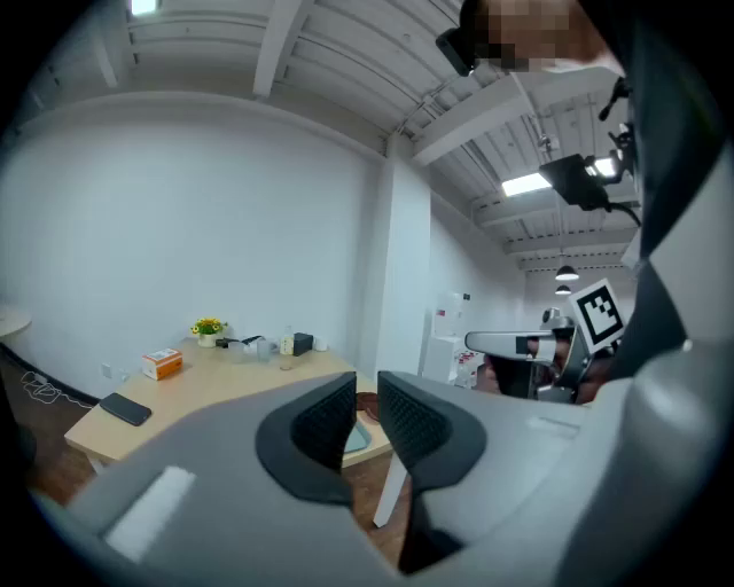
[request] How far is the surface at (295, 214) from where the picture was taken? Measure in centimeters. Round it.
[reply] It's 121 centimeters away.
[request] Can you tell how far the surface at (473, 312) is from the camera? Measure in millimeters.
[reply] 2683 millimeters.
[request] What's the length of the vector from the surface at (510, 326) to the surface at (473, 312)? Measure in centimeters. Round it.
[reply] It's about 245 centimeters.
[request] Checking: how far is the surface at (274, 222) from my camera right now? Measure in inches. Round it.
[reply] I'd say 45 inches.
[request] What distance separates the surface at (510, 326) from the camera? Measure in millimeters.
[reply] 3839 millimeters, roughly.
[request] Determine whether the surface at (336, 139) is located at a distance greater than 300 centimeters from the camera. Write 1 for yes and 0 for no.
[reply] 0
